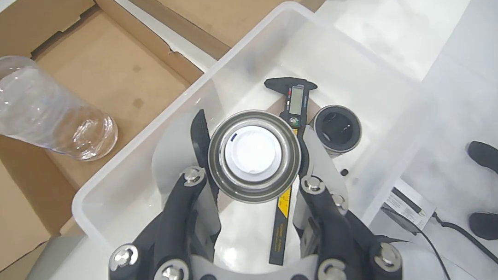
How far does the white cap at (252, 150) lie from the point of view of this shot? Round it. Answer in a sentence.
The estimated depth of the white cap at (252, 150) from the camera is 4 in.
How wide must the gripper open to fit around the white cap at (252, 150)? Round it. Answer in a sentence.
The width of the white cap at (252, 150) is 1 in.
